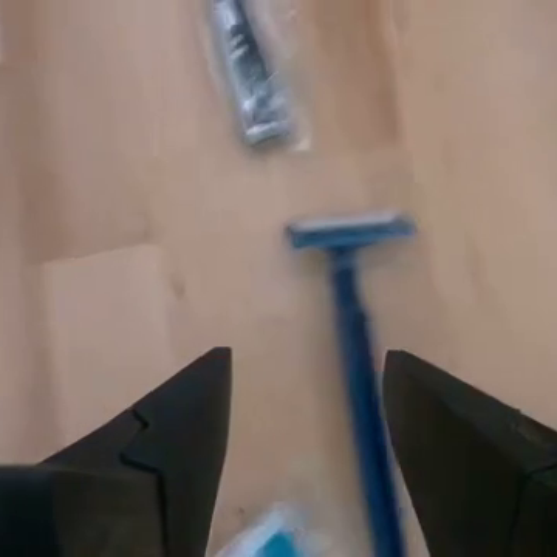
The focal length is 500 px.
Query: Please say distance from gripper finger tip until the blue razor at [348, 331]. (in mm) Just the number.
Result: 59
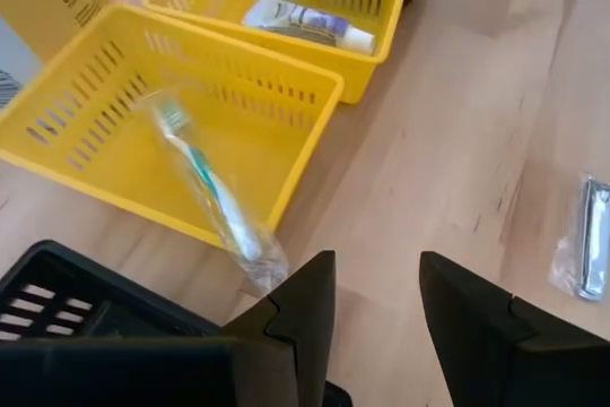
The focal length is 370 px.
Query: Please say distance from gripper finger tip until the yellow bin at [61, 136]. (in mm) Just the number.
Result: 209
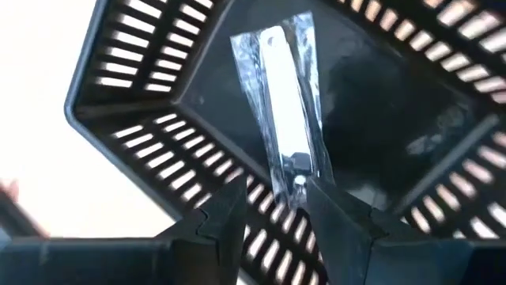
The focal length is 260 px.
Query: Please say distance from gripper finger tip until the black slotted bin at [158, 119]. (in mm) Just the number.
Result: 71
